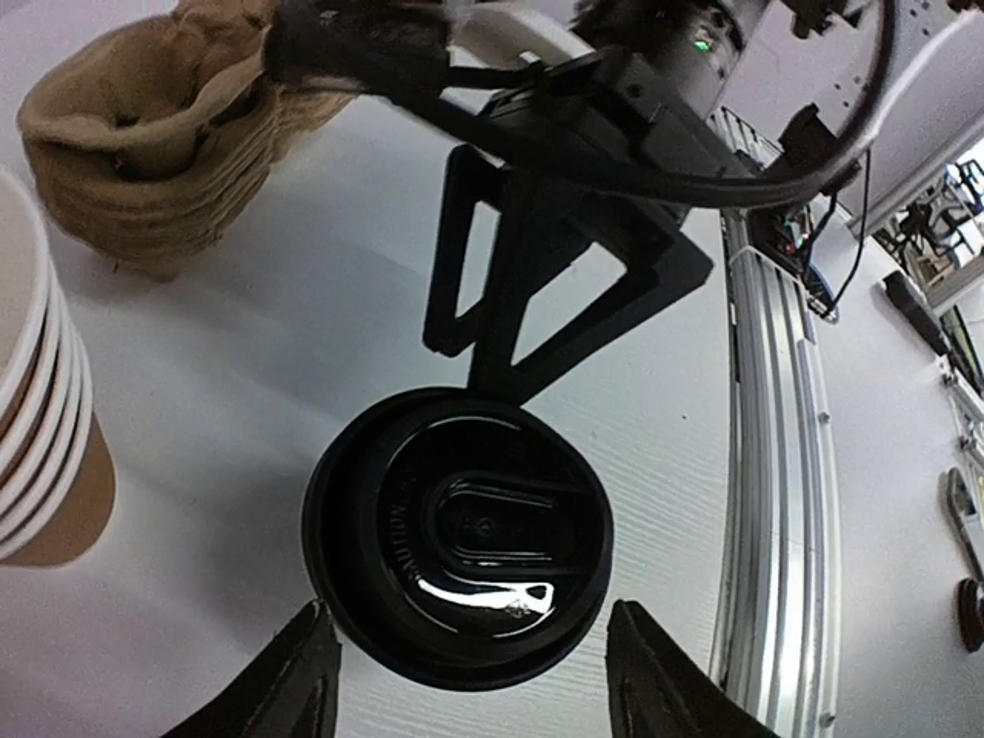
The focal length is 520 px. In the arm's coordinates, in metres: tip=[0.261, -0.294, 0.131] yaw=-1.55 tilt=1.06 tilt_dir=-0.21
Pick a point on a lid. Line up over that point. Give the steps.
Lid: at (458, 535)
Going straight down, the gripper lands at: (431, 636)
Gap right in the image ~ 0.006 m
Gap up in the image ~ 0.027 m
Image right, in the arm's axes = (cos(yaw), sin(yaw)) = (cos(-1.55), sin(-1.55)) = (0.021, -1.000)
Image up, in the arm's axes = (-sin(yaw), cos(yaw)) = (1.000, 0.021)
Move = gap right * image right + gap up * image up = 0.006 * (0.021, -1.000) + 0.027 * (1.000, 0.021) = (0.027, -0.005) m
New position = tip + move = (0.261, -0.294) + (0.027, -0.005) = (0.288, -0.299) m
Distance to move = sqrt(0.027**2 + (-0.005)**2) = 0.027 m
Lined up already (within 0.02 m)? 0.027 >= 0.02, so no
